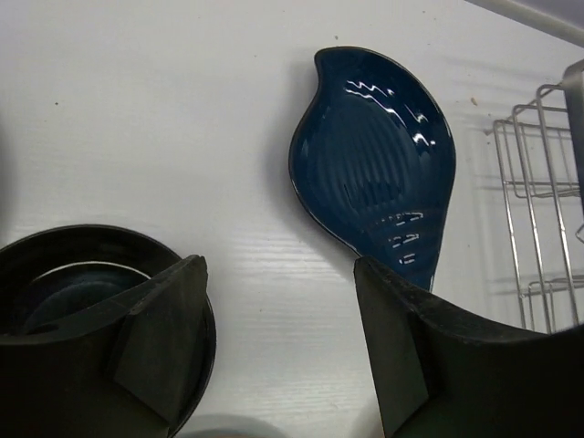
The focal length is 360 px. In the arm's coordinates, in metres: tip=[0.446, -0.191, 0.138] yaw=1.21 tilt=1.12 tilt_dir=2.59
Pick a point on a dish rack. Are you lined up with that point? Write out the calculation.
Dish rack: pixel (540, 139)
Going straight down, the gripper lands at: (225, 277)
Error right in the picture ≈ 0.369 m
Error up in the picture ≈ 0.168 m
Picture right, in the arm's axes = (cos(yaw), sin(yaw)) = (cos(1.21), sin(1.21)) = (0.353, 0.936)
Picture up, in the arm's axes = (-sin(yaw), cos(yaw)) = (-0.936, 0.353)
Move = error right * picture right + error up * picture up = 0.369 * (0.353, 0.936) + 0.168 * (-0.936, 0.353) = (-0.027, 0.405) m
New position = tip + move = (0.446, -0.191) + (-0.027, 0.405) = (0.419, 0.214) m
Distance to move = sqrt((-0.027)^2 + 0.405^2) = 0.406 m
Lined up (within 0.02 m)? 0.406 >= 0.02, so no
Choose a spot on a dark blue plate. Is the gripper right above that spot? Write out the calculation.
Dark blue plate: pixel (371, 163)
Going straight down, the gripper lands at: (225, 277)
Error right in the picture ≈ 0.117 m
Error up in the picture ≈ 0.097 m
Picture right, in the arm's axes = (cos(yaw), sin(yaw)) = (cos(1.21), sin(1.21)) = (0.353, 0.936)
Picture up, in the arm's axes = (-sin(yaw), cos(yaw)) = (-0.936, 0.353)
Move = error right * picture right + error up * picture up = 0.117 * (0.353, 0.936) + 0.097 * (-0.936, 0.353) = (-0.049, 0.144) m
New position = tip + move = (0.446, -0.191) + (-0.049, 0.144) = (0.397, -0.047) m
Distance to move = sqrt((-0.049)^2 + 0.144^2) = 0.152 m
Lined up (within 0.02 m)? 0.152 >= 0.02, so no
